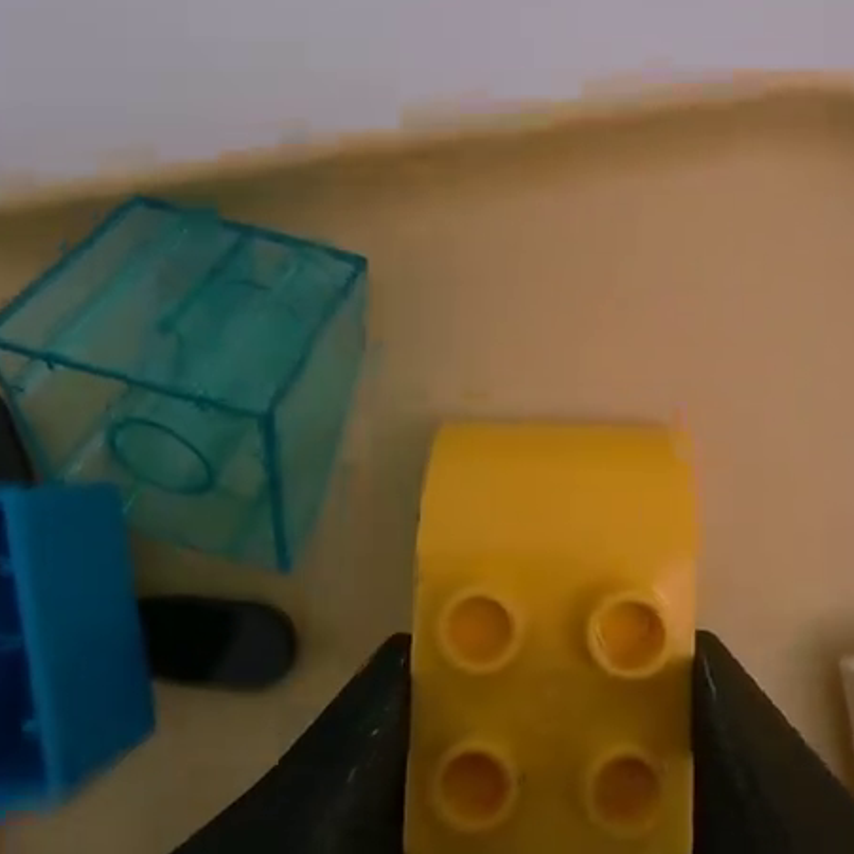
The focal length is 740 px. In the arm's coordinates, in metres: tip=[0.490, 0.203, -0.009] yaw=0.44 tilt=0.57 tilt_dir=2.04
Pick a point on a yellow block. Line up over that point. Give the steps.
Yellow block: at (551, 648)
Where the gripper would land: (540, 676)
Offset right in the image ≈ 0.002 m
Offset up in the image ≈ 0.006 m
Image right, in the arm's axes = (cos(yaw), sin(yaw)) = (cos(0.44), sin(0.44)) = (0.905, 0.426)
Image up, in the arm's axes = (-sin(yaw), cos(yaw)) = (-0.426, 0.905)
Move = offset right · image right + offset up · image up = 0.002 · (0.905, 0.426) + 0.006 · (-0.426, 0.905) = (-0.001, 0.006) m
Goal = tip + move = (0.490, 0.203) + (-0.001, 0.006) = (0.489, 0.209) m
Length of the move = √((-0.001)² + 0.006²) = 0.006 m
Lined up before moving (within 0.02 m)? 0.006 < 0.02, so yes
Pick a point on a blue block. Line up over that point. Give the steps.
Blue block: at (31, 658)
Where the gripper would land: (540, 676)
Offset right in the image ≈ -0.052 m
Offset up in the image ≈ 0.007 m
Image right, in the arm's axes = (cos(yaw), sin(yaw)) = (cos(0.44), sin(0.44)) = (0.905, 0.426)
Image up, in the arm's axes = (-sin(yaw), cos(yaw)) = (-0.426, 0.905)
Move = offset right · image right + offset up · image up = -0.052 · (0.905, 0.426) + 0.007 · (-0.426, 0.905) = (-0.050, -0.016) m
Goal = tip + move = (0.490, 0.203) + (-0.050, -0.016) = (0.440, 0.187) m
Length of the move = √((-0.050)² + (-0.016)²) = 0.052 m
Lined up before moving (within 0.02 m)? 0.052 ≥ 0.02, so no
